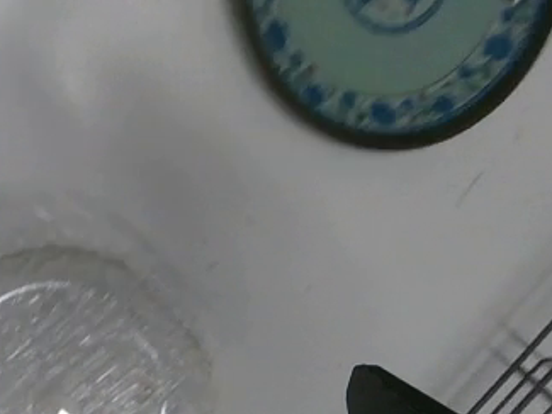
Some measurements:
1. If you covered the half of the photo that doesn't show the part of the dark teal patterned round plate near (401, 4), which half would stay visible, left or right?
right
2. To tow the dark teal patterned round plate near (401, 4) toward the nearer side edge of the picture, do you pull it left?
no
